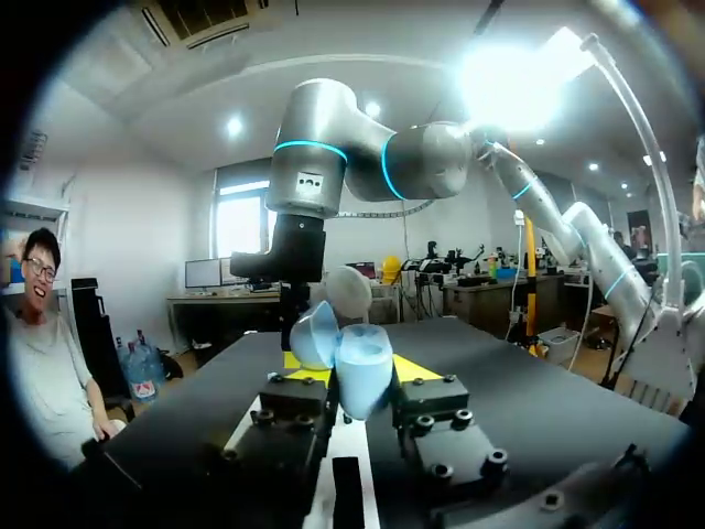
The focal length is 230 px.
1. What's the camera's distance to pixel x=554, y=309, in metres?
I'd say 1.485 metres.
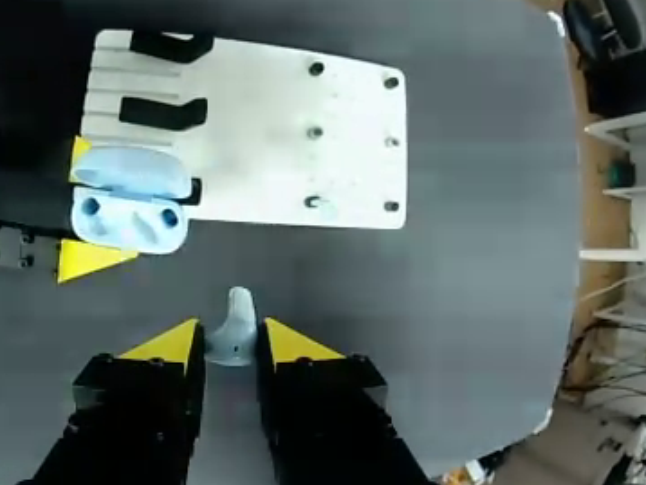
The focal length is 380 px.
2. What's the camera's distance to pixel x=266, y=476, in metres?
I'd say 0.347 metres.
